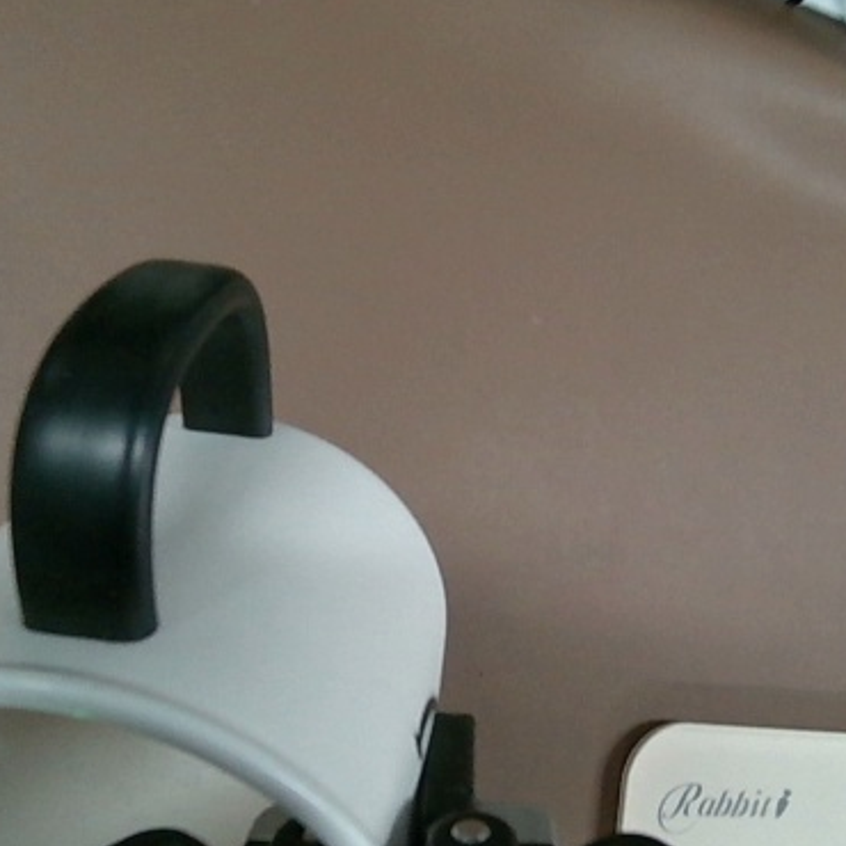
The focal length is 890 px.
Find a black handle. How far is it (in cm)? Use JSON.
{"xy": [172, 325], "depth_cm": 11.1}
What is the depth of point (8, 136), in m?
0.401
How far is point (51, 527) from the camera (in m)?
0.098
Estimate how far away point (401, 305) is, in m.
0.457
